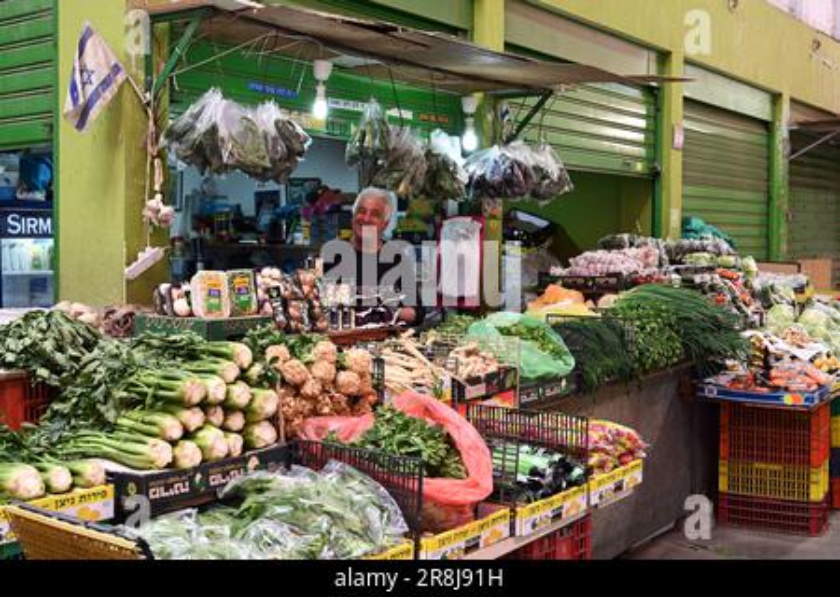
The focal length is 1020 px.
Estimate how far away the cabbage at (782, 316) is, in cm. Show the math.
Edges: (765, 318), (796, 318)
Physical span ~ 29.6 cm
Span in pixels = 796 - 765 = 31 px
Distance from the camera = focal length * physical span / span in pixels = 1020 * 29.6 / 31 = 973.9 cm
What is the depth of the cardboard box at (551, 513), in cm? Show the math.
Edges: (514, 523), (588, 498)
Physical span ~ 29.7 cm
Span in pixels = sqrt((588 - 514)**2 + (523 - 498)**2) = 78 px
Distance from the camera = focal length * physical span / span in pixels = 1020 * 29.7 / 78 = 388.4 cm
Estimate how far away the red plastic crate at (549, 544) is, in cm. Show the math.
Edges: (509, 555), (590, 555)
Physical span ~ 32.7 cm
Span in pixels = 590 - 509 = 81 px
Distance from the camera = focal length * physical span / span in pixels = 1020 * 32.7 / 81 = 411.8 cm
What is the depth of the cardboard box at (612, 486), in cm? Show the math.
Edges: (588, 494), (642, 473)
Physical span ~ 25.2 cm
Span in pixels = sqrt((642 - 588)**2 + (494 - 473)**2) = 58 px
Distance from the camera = focal length * physical span / span in pixels = 1020 * 25.2 / 58 = 443.2 cm
